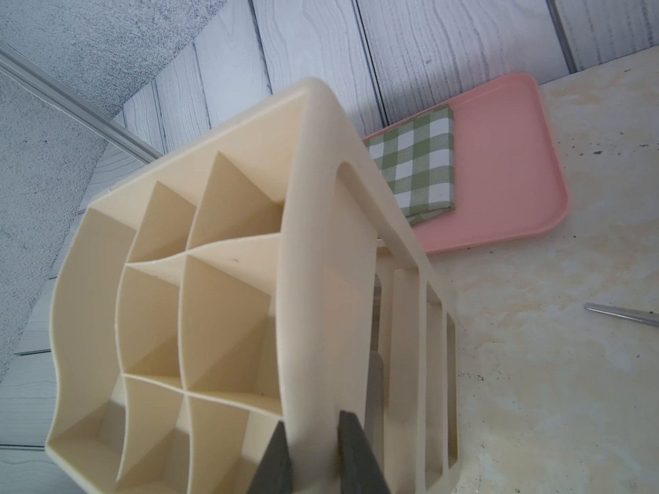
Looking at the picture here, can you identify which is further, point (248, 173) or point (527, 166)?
point (527, 166)

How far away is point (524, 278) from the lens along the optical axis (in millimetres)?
287

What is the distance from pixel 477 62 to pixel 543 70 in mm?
75

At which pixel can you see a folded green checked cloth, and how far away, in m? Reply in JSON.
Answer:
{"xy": [417, 163], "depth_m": 0.388}

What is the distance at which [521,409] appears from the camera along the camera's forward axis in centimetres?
24.8

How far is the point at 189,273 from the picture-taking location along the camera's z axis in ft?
0.390

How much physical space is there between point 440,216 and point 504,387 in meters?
0.186

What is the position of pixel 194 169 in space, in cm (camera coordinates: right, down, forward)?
(-6.8, -3.6, 13.9)

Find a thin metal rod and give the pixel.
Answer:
[653,322]

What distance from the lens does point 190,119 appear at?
0.525 meters

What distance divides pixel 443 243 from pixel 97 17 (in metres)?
0.549

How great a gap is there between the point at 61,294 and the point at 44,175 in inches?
19.77

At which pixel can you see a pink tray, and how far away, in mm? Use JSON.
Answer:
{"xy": [499, 163], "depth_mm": 342}

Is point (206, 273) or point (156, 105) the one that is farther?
point (156, 105)

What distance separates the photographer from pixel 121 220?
18.9cm

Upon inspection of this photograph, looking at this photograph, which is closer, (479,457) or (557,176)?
(479,457)

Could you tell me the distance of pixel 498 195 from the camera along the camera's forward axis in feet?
1.079

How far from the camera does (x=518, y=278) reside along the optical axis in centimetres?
29.0

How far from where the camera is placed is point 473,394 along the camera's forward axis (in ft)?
0.888

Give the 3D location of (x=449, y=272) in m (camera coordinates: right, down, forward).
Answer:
(0.140, 0.029, 0.327)
